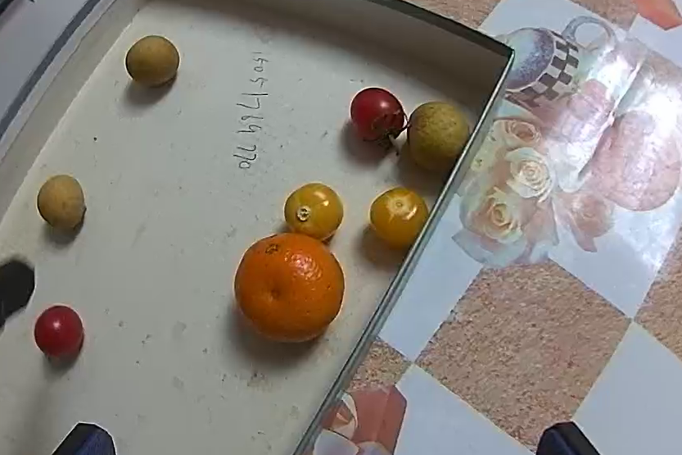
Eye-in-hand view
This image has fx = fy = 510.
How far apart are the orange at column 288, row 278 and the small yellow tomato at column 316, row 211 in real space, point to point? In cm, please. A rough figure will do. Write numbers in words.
Three centimetres.
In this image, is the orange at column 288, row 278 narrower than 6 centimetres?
Yep.
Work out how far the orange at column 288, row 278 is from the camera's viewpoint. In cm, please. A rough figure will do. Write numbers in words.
Seventeen centimetres.
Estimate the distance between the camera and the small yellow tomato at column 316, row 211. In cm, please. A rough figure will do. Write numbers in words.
Nineteen centimetres.
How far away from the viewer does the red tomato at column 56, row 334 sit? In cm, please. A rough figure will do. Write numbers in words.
Nineteen centimetres.
